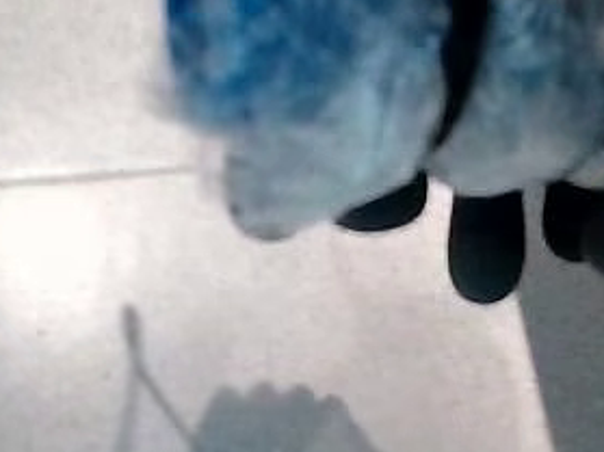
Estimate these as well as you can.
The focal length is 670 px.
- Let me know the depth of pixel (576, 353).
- approximately 51.5 centimetres
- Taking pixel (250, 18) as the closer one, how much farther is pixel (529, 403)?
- approximately 42.0 centimetres
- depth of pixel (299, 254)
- approximately 49.7 centimetres
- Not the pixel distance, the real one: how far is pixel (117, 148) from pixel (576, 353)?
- approximately 36.7 centimetres
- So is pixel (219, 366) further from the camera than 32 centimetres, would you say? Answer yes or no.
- yes
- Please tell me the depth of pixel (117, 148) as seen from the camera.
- approximately 49.3 centimetres
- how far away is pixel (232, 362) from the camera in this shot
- approximately 46.0 centimetres
